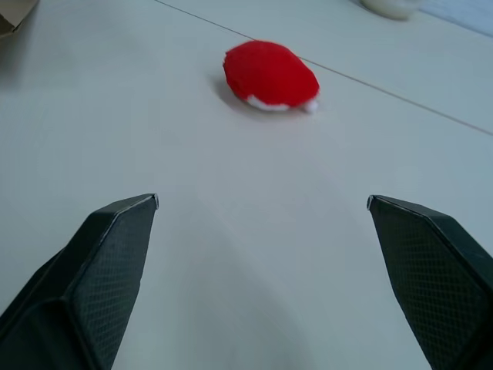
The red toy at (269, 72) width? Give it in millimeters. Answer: Approximately 72 millimeters.
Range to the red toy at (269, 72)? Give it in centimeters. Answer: Approximately 21.6 centimeters.
